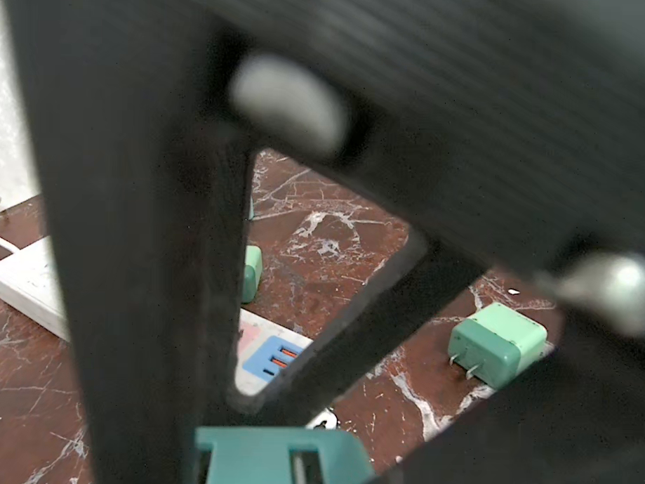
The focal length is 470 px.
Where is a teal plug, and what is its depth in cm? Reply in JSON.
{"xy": [498, 340], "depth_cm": 29.7}
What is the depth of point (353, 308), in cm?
9.6
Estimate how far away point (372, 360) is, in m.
0.10
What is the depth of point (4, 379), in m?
0.34
